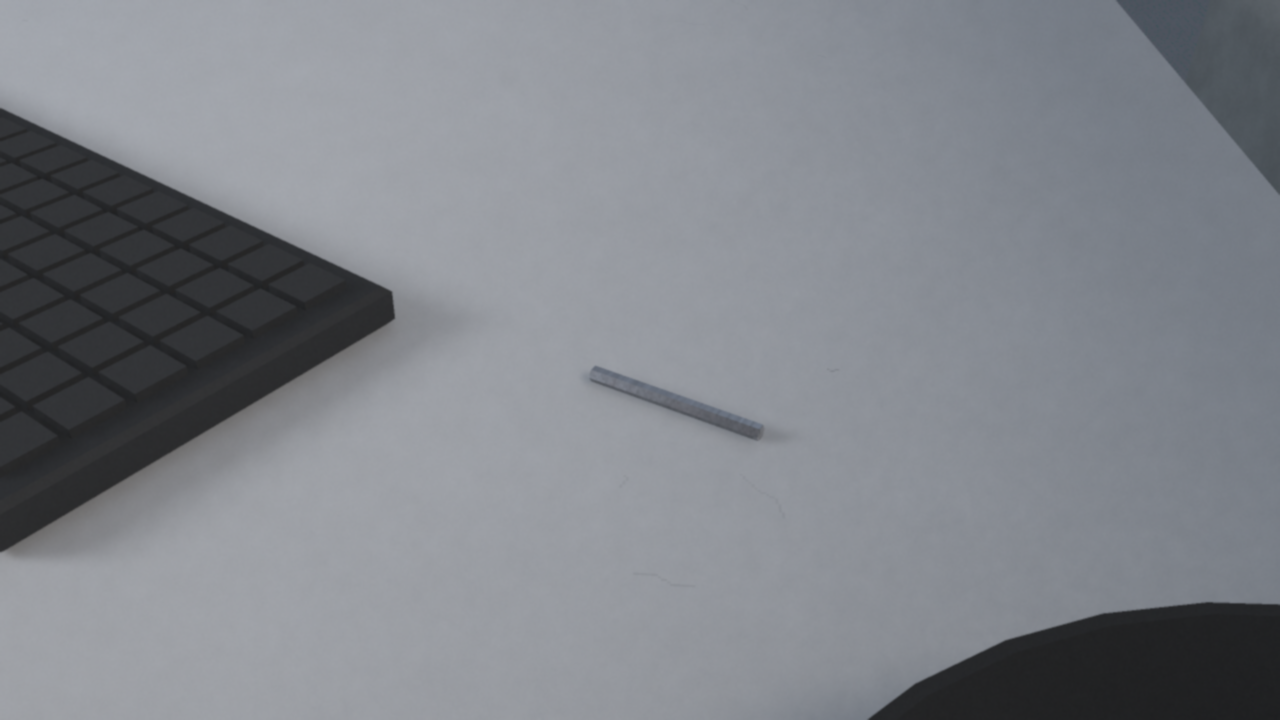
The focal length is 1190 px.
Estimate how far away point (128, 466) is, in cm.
30.6
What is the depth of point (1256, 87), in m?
0.869
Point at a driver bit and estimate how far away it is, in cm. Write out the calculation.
Position in the image: (677, 403)
Endpoints: (590, 372), (762, 433)
Size in pixels = √((762 - 590)² + (433 - 372)²) = 182 px
True size ≈ 5.4 cm
Distance from the camera = focal length · true size / size in pixels = 1190 · 5.4 / 182 = 35.3 cm
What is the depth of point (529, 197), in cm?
44.2
